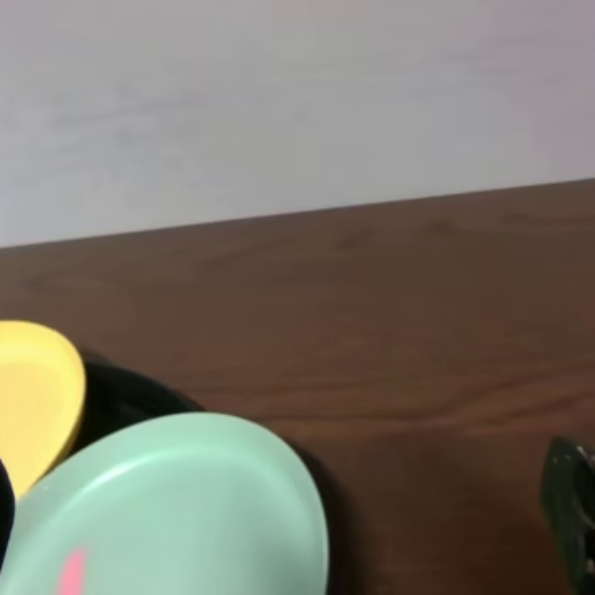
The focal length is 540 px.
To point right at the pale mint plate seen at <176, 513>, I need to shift 0.044 metres left and 0.143 metres down.
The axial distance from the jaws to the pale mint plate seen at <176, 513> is 0.130 metres.
